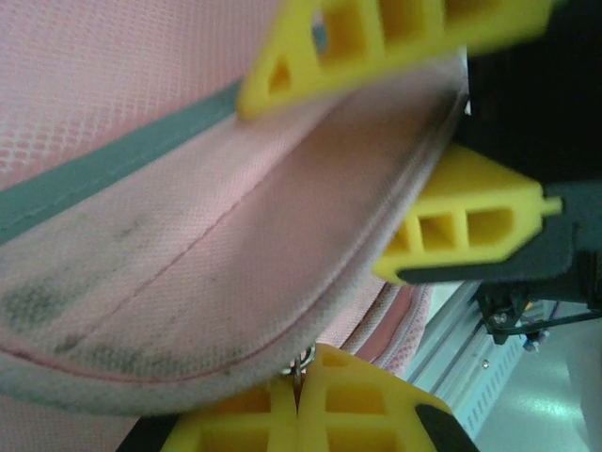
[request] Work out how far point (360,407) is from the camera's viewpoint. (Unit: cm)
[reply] approx. 7.3 cm
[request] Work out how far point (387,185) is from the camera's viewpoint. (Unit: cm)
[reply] approx. 8.2 cm
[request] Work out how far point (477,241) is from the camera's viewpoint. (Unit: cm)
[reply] approx. 8.6 cm
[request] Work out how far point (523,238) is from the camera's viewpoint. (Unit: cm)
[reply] approx. 8.2 cm
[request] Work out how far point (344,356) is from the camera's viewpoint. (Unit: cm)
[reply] approx. 8.4 cm
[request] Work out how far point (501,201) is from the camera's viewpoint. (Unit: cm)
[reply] approx. 7.9 cm
